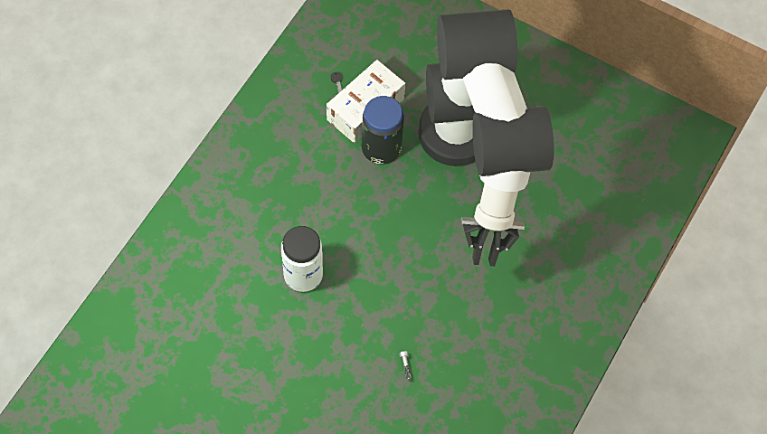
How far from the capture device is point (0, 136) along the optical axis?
3354 mm

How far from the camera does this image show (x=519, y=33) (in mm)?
2509

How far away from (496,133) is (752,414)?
4.603 feet

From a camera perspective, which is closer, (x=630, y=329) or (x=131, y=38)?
(x=630, y=329)

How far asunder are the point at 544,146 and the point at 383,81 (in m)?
0.45

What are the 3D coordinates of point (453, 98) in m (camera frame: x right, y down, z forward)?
(0.117, -0.198, 2.210)

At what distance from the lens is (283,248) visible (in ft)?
7.08

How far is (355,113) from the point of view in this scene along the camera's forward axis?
235.8 cm

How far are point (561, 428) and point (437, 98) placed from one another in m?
0.58

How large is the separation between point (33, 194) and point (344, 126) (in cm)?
121.5

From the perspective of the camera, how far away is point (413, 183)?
2.37 m

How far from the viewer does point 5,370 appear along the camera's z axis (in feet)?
10.15

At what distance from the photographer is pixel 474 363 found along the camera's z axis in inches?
87.62

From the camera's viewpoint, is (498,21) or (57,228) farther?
(57,228)

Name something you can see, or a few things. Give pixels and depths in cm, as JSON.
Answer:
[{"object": "box", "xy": [359, 96], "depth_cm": 237.3}]

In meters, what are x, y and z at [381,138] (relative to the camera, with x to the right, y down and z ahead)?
(-0.004, -0.135, 2.290)

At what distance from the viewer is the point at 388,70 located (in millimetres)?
2399

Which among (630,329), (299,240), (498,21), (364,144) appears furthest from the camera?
(630,329)
